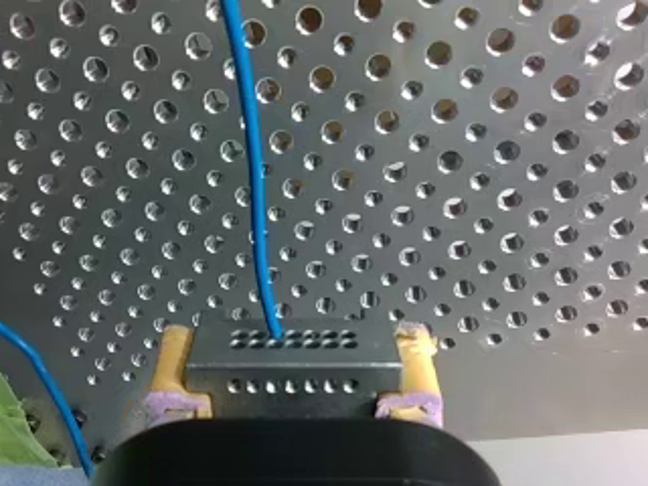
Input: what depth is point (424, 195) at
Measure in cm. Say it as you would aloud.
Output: twenty-four centimetres
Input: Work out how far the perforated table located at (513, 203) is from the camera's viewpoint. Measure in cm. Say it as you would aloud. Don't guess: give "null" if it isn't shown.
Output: twenty-four centimetres
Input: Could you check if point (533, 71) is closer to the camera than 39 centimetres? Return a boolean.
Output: true
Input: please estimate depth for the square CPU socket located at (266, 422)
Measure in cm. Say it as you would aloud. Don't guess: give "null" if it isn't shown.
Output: null
